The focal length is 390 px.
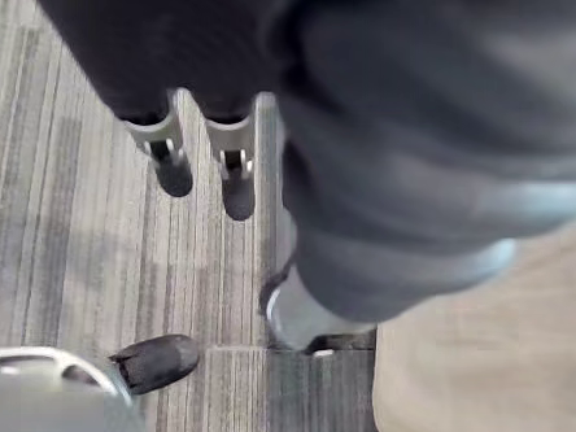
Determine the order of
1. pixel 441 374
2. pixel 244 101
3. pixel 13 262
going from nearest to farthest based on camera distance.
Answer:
pixel 244 101
pixel 441 374
pixel 13 262

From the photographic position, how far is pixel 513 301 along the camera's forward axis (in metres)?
0.29

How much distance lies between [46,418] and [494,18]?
17.7cm

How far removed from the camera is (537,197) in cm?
5.4

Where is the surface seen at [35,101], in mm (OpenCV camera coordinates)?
(-355, -159, 565)

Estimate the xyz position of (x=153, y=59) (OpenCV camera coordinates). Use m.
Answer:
(-0.026, -0.031, 0.081)

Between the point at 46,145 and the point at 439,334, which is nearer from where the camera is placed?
the point at 439,334

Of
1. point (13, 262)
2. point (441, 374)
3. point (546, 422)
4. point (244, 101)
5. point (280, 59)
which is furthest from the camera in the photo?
point (13, 262)

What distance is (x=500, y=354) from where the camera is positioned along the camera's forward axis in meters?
0.29

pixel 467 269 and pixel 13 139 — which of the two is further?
pixel 13 139

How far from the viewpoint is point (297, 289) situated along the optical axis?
9.8 cm

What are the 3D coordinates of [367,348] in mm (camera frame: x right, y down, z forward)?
(130, 215, 613)

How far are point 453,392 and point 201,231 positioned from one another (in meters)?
0.40

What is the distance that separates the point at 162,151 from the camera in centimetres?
15.1

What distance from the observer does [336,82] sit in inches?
2.02

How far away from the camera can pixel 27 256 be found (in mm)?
498

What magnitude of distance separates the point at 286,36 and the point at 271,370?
55.8cm

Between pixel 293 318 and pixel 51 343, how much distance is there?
48.4cm

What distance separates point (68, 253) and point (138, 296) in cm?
10.7

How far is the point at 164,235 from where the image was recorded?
0.56m

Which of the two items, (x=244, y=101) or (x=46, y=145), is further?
(x=46, y=145)

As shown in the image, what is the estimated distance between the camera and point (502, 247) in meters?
0.07

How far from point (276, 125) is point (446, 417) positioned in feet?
1.69
